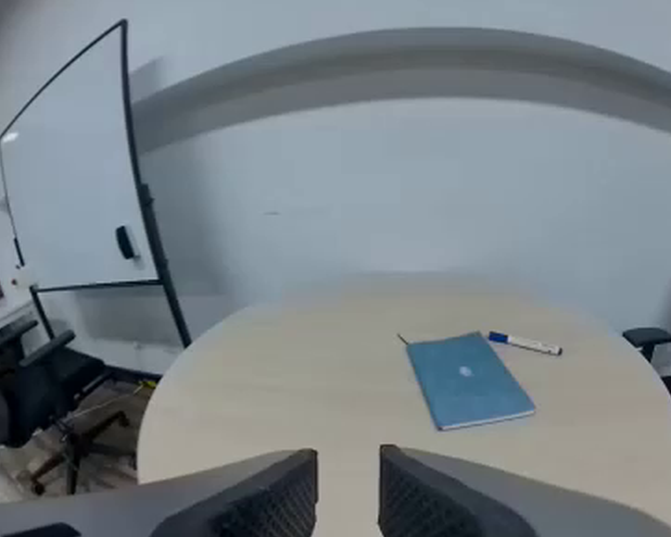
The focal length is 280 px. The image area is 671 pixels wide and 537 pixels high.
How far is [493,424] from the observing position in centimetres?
34.3

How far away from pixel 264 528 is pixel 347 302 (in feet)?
2.562

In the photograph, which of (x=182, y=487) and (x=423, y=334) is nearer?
(x=182, y=487)

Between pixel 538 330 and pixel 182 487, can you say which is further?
pixel 538 330

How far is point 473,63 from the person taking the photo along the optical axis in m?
0.832

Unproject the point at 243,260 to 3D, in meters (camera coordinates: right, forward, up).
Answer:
(-0.405, 1.215, 0.041)

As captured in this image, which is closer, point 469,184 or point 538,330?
point 538,330

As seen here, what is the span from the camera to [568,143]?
2.717 ft

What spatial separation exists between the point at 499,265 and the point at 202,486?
1166mm

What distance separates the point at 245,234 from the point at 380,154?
0.635 m

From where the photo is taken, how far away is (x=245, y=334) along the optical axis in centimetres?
69.4

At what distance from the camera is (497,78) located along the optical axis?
82.9cm

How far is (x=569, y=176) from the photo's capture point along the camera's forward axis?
858 millimetres

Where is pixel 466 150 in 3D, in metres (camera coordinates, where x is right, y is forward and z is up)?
(0.460, 0.924, 0.429)

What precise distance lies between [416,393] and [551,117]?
1.080m

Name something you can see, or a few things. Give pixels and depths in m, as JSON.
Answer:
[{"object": "black stand", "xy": [158, 245], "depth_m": 0.900}, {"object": "blue notebook", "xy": [469, 384], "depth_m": 0.433}, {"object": "blue cap", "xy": [497, 337], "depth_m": 0.557}]

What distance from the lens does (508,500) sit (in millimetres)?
52

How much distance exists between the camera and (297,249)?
3.780 feet
